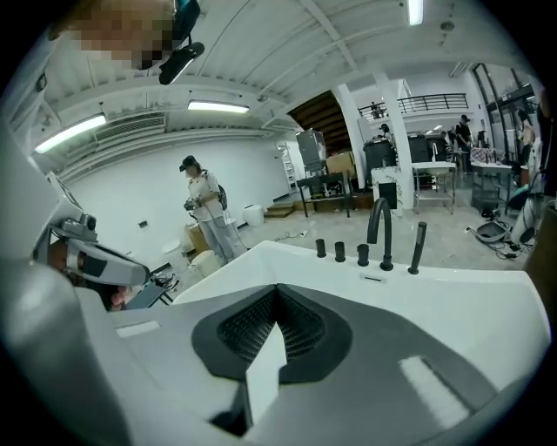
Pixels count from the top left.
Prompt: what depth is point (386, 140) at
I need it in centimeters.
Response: 186.0cm

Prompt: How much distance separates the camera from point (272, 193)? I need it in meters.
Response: 4.437m

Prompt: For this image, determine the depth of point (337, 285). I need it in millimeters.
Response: 555mm

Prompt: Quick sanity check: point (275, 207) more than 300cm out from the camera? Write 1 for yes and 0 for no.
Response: 1

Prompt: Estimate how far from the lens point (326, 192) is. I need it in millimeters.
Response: 2698mm

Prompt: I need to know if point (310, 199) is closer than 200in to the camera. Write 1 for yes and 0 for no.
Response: 1

